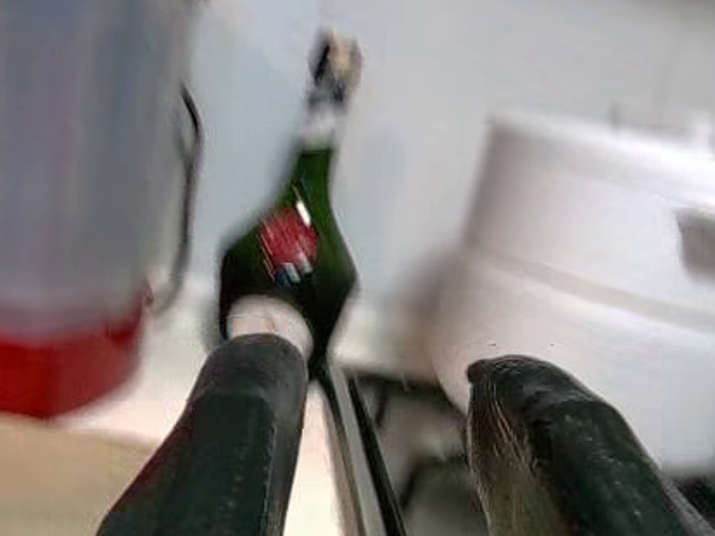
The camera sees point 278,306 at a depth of 48 centimetres.
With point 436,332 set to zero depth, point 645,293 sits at -10 centimetres.
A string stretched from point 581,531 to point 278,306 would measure 42 centimetres.
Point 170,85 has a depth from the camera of 41 centimetres.
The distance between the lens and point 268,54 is 56 centimetres.
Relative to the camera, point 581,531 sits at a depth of 6 centimetres.
